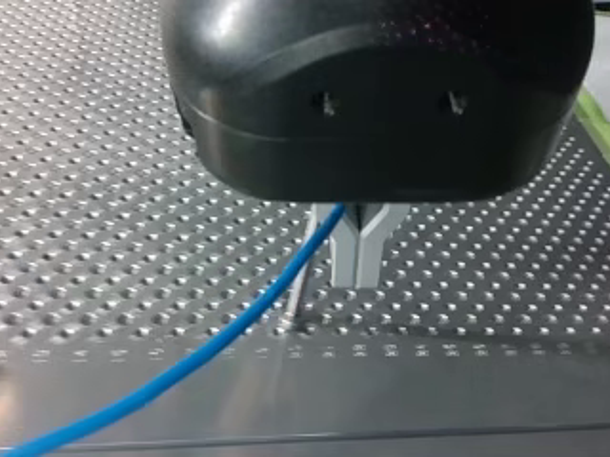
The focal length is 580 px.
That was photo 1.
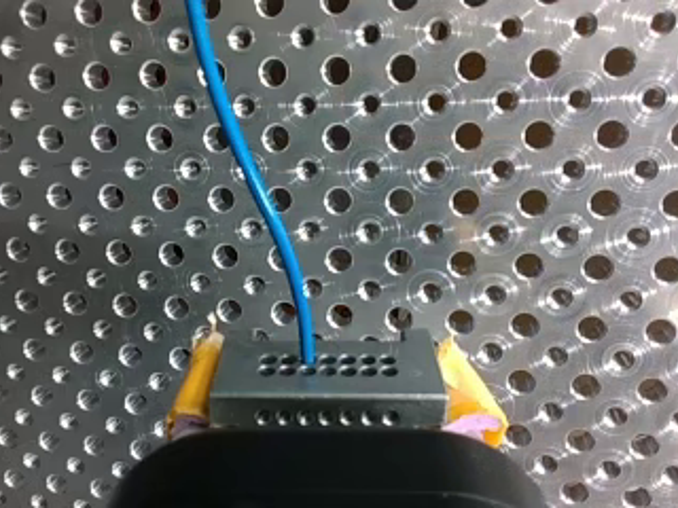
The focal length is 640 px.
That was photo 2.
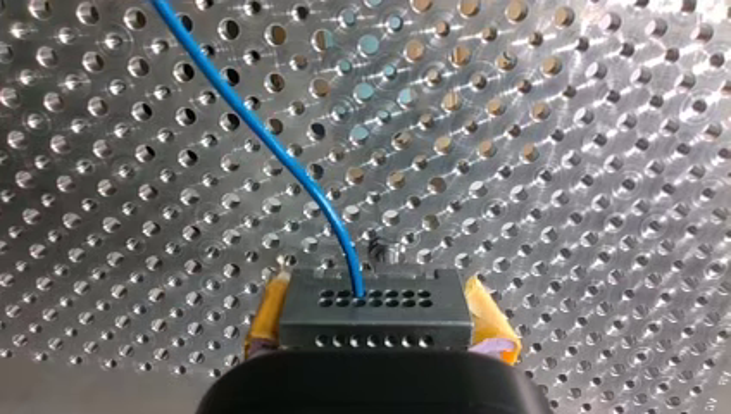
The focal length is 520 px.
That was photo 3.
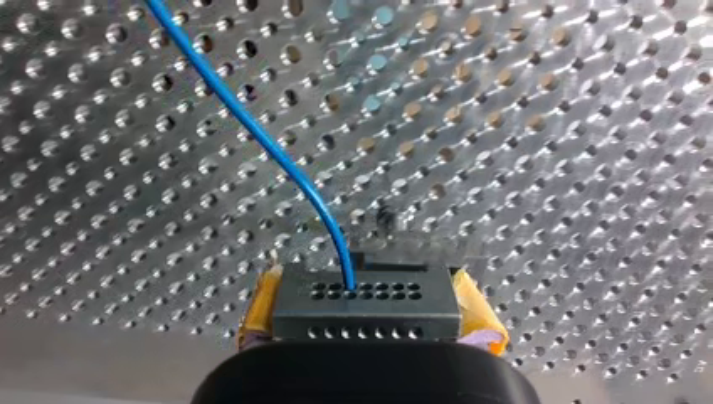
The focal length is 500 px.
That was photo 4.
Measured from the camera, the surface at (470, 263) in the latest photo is 28.6 cm away.
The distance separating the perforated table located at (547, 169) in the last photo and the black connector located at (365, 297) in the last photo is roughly 17.6 cm.
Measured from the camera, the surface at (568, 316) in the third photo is 28.5 cm away.
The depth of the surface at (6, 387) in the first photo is 29.7 cm.
